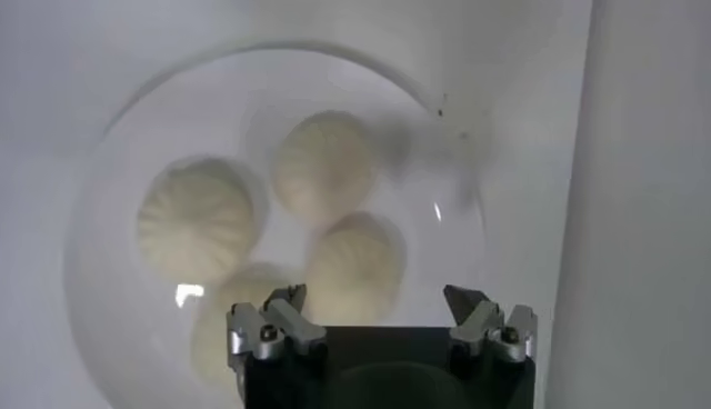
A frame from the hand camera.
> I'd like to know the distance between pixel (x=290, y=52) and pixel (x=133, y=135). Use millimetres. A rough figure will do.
The distance separating pixel (x=290, y=52) and pixel (x=133, y=135) is roughly 128 millimeters.
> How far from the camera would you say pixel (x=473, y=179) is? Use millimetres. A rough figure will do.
The distance from the camera to pixel (x=473, y=179) comes out to 341 millimeters.
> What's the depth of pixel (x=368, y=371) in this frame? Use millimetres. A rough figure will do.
Pixel (x=368, y=371) sits 138 millimeters from the camera.
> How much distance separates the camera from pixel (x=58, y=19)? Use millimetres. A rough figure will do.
Pixel (x=58, y=19) has a depth from the camera of 265 millimeters.
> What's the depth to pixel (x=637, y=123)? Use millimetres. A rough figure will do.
In this image, the depth of pixel (x=637, y=123) is roughly 327 millimeters.
